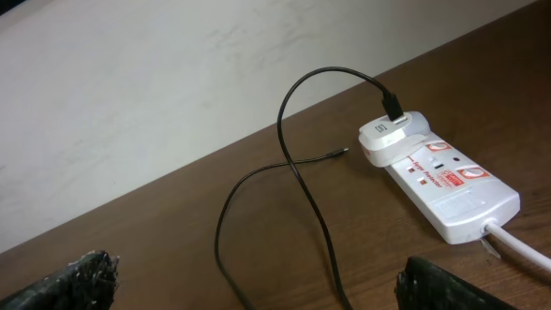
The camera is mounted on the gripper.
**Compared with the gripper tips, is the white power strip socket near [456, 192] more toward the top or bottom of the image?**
top

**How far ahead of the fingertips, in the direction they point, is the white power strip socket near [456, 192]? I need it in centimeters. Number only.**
15.6

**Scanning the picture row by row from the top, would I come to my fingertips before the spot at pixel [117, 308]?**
yes

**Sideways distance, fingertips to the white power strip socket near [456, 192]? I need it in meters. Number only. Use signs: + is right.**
+0.171

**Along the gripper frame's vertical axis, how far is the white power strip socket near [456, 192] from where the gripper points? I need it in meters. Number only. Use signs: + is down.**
+0.066

